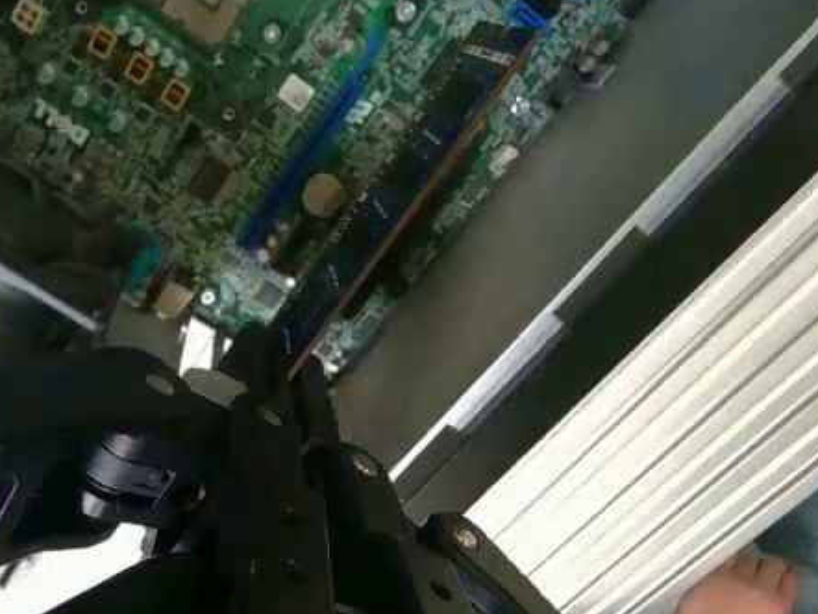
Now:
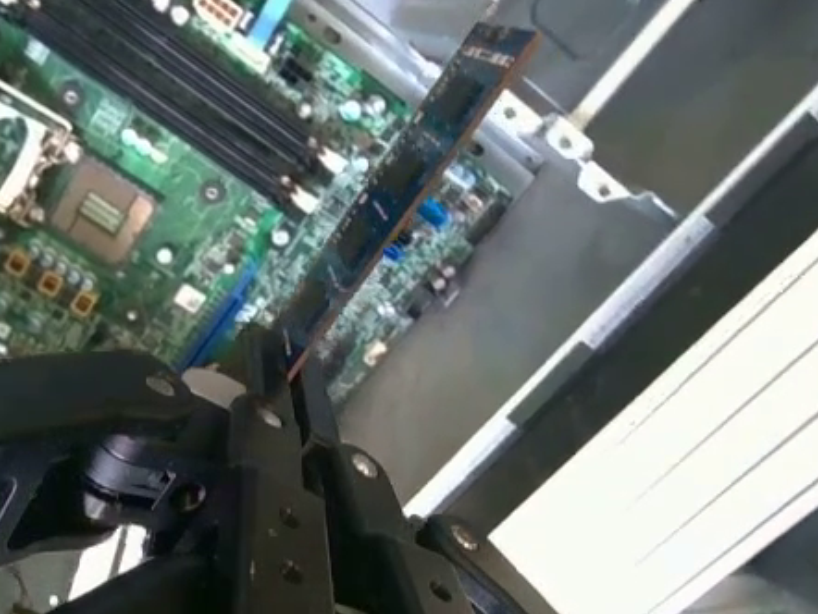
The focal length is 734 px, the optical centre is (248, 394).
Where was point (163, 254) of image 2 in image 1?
[269, 33]
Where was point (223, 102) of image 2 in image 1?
out of view
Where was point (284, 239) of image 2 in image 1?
[409, 14]
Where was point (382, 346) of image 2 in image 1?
[513, 151]
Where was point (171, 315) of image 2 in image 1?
[273, 115]
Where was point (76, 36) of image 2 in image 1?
out of view
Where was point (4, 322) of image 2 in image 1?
[81, 124]
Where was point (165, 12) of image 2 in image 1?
out of view
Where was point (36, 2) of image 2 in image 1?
out of view
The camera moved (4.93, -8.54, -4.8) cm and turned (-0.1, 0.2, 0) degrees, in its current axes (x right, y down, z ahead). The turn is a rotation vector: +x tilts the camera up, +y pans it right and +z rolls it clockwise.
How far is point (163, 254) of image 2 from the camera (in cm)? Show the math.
Match in image 1: (269, 33)
Lens distortion: small
With the camera's turn undone = (269, 33) rotated by (0.1, -0.2, 0) degrees = (266, 31)
Parallax in y = 31 - 254 = -223 px
Pixels from centre = 31 - 394 = -363 px
Depth = (focal length * move down - pixels from centre * move ahead) / parallax = (734 * (-8.54) - (-363) * (-4.8)) / (-223) = (-6268.36 - 1742.4) / (-223) = -8010.76 / (-223) = 35.9 cm
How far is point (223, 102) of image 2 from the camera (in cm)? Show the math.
Match in image 1: out of view, so can't triangulate
Depth: about 32.0 cm
